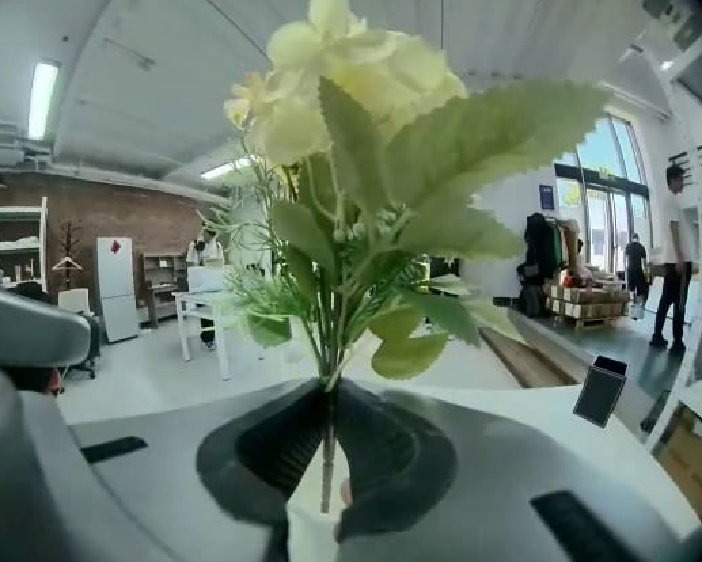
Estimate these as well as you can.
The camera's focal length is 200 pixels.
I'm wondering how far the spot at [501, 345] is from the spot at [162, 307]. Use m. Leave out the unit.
5.24

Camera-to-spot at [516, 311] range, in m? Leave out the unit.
2.75

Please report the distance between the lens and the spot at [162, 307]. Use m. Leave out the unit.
2.85

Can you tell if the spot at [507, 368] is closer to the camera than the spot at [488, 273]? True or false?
True

